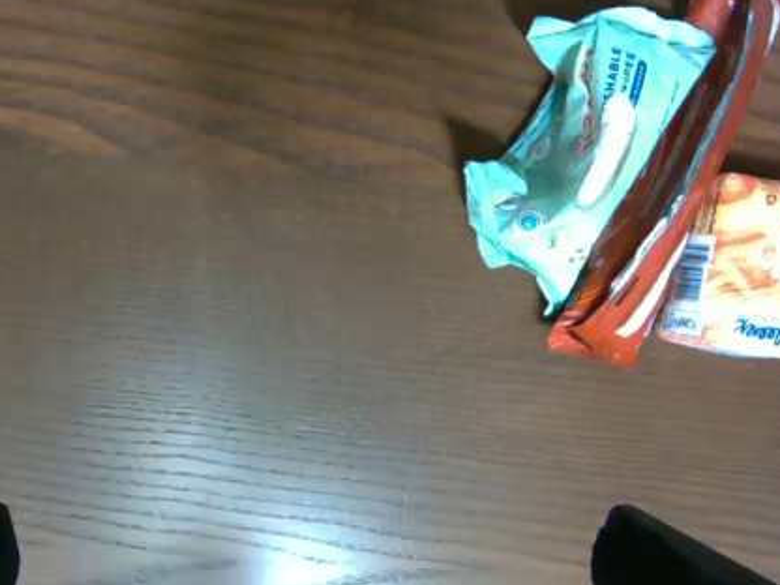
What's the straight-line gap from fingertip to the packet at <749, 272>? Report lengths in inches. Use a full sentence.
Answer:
Measured from the fingertips, the packet at <749, 272> is 9.8 in away.
